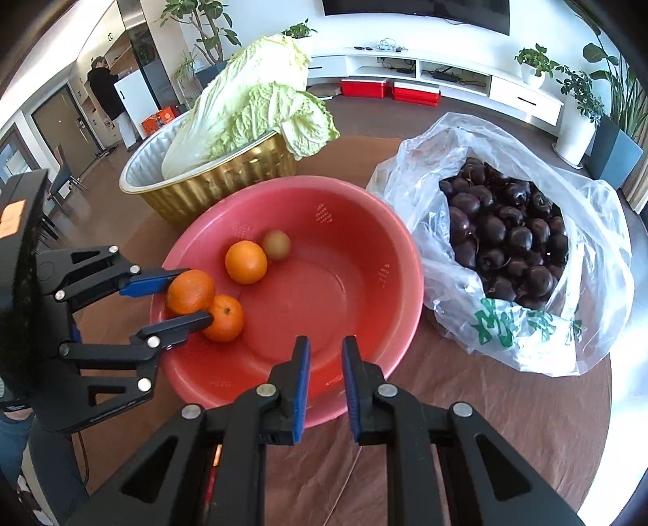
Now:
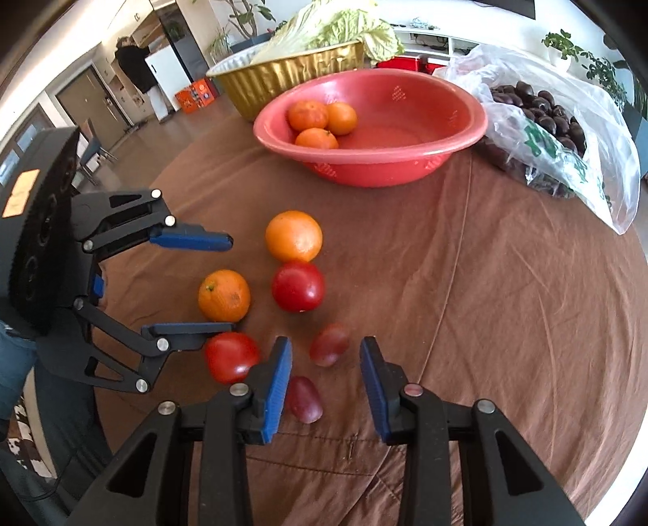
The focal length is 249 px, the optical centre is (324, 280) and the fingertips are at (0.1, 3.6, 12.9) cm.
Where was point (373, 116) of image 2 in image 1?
[295, 243]
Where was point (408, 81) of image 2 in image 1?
[335, 198]
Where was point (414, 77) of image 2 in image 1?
[342, 194]
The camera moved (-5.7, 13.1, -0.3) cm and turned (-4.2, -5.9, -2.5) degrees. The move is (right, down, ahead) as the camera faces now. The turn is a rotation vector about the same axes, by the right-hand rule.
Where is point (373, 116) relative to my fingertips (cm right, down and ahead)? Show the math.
In image 1: (295, 243)
Lens distortion: too large to triangulate
Estimated depth: about 22.6 cm
Right of the camera: about 5.3 cm
Down from the camera: about -18.1 cm
Offset = (right, down, depth) - fingertips = (5.3, -18.1, 22.6) - (0.1, 3.6, 12.9) = (5.2, -21.7, 9.7) cm
Between the fingers? no
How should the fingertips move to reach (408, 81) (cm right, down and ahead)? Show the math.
In image 1: (335, 198)
Lens distortion: too large to triangulate
Estimated depth: about 18.7 cm
Right of the camera: about 8.8 cm
Down from the camera: about -21.1 cm
Offset = (right, down, depth) - fingertips = (8.8, -21.1, 18.7) - (0.1, 3.6, 12.9) = (8.7, -24.7, 5.8) cm
Between the fingers? no
